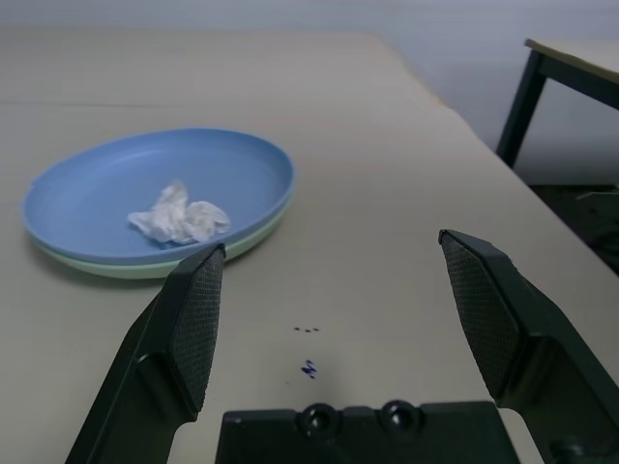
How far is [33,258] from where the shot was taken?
256 mm

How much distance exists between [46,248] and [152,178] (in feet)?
0.393

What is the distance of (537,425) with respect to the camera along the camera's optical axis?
0.274 ft

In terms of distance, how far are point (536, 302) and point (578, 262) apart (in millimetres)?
252

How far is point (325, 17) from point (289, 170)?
0.859m

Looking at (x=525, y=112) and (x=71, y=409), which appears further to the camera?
(x=525, y=112)

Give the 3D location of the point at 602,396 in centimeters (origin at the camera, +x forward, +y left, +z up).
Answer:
(6.5, -5.1, -2.8)

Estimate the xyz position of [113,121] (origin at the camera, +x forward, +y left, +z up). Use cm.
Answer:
(44.8, 22.6, 13.2)

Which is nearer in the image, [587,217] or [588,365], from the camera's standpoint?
[588,365]

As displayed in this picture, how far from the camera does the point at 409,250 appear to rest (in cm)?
28.6

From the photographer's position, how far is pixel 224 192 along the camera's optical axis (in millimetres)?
318

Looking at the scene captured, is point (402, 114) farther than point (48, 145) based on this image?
Yes

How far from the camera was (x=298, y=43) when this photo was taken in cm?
84.5

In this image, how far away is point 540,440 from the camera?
0.271 feet

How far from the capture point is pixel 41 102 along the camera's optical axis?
47.6cm

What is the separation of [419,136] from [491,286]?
0.398 metres

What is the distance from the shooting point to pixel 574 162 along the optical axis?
1.515 m
